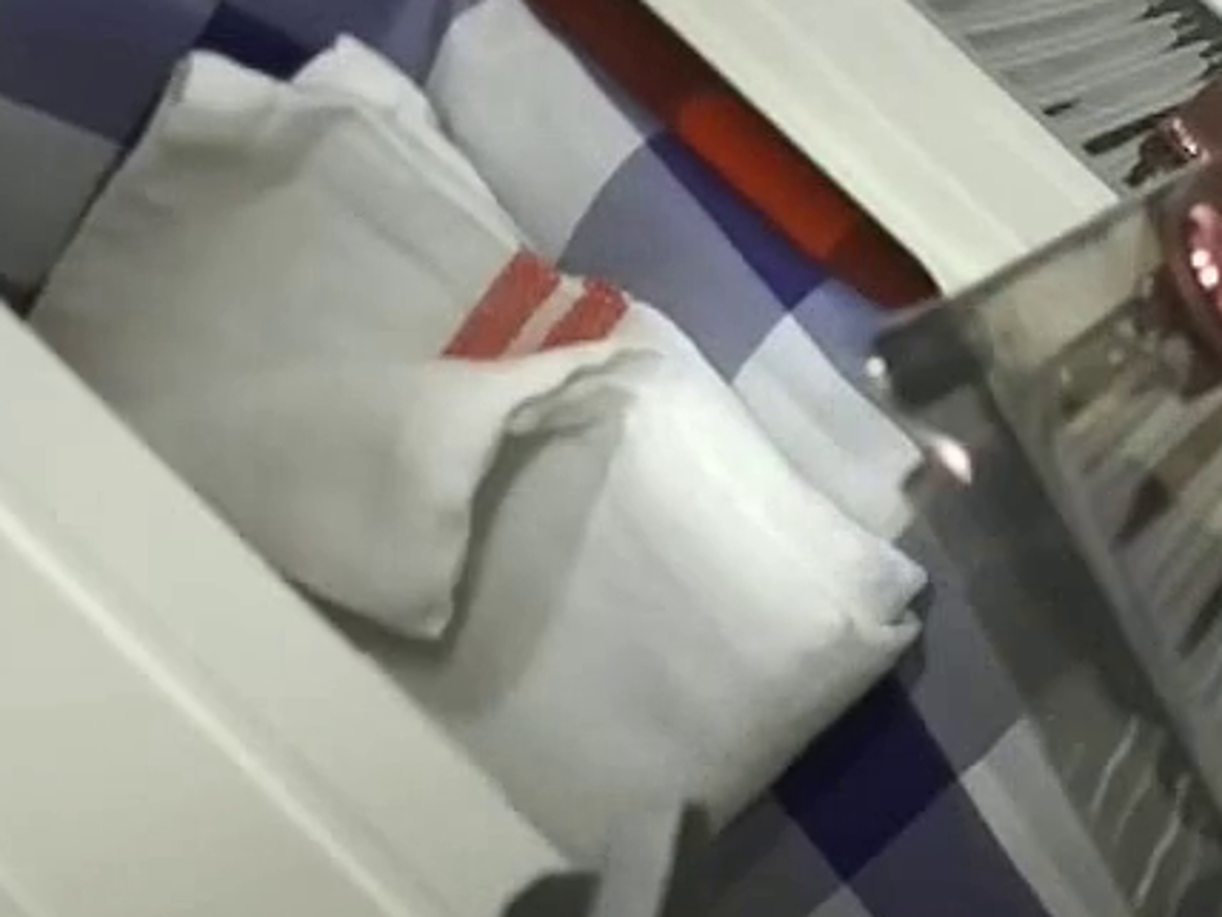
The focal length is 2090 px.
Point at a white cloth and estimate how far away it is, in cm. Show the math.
Pixel: (503, 475)
Endpoints: (147, 134), (788, 756)
Size in pixels = sqrt((788 - 147)^2 + (756 - 134)^2) = 893 px
Real size ≈ 17.0 cm
Depth = focal length * real size / size in pixels = 2090 * 17.0 / 893 = 39.8 cm
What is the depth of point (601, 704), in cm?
42.8
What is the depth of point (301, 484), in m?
0.412
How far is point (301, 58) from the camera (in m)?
0.407
